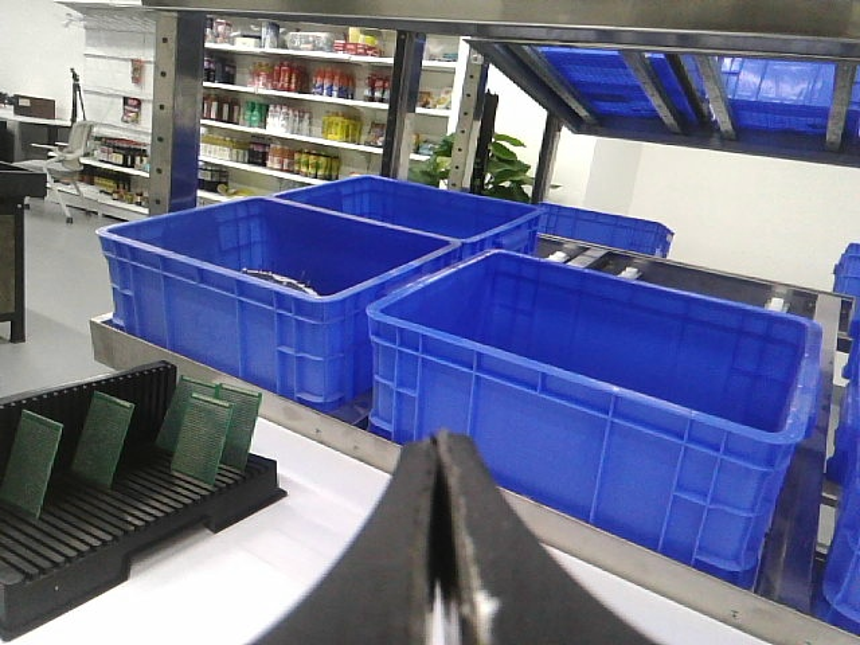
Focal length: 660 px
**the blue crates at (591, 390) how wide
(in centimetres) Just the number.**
42.2

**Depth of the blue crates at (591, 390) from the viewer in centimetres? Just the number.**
59.6

